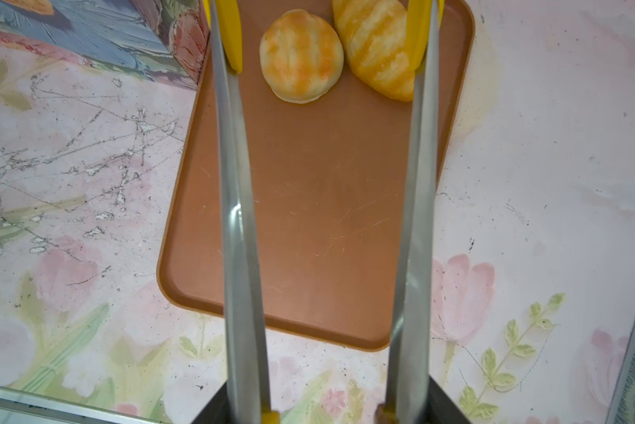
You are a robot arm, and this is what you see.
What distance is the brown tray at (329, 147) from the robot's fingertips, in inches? ~9.7 inches
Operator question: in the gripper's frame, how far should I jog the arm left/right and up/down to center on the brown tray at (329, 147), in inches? 0.1 inches right and 1.4 inches up
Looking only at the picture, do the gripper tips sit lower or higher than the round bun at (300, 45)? Lower
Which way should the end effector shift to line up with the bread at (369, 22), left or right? Right
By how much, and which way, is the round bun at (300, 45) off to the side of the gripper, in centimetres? 2.5 centimetres left
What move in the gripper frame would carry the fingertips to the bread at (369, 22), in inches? 1.6 inches right, 5.6 inches up and 9.7 inches forward
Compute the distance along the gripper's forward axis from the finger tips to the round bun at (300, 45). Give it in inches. ~8.9 inches
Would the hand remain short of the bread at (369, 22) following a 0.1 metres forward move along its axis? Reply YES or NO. YES
